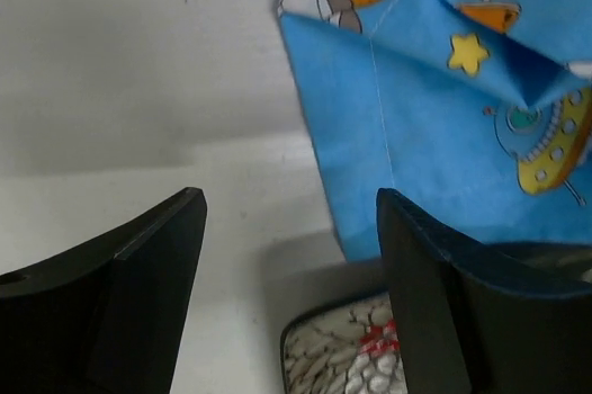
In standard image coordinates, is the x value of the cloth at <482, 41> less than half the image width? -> No.
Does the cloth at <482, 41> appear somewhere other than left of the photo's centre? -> Yes.
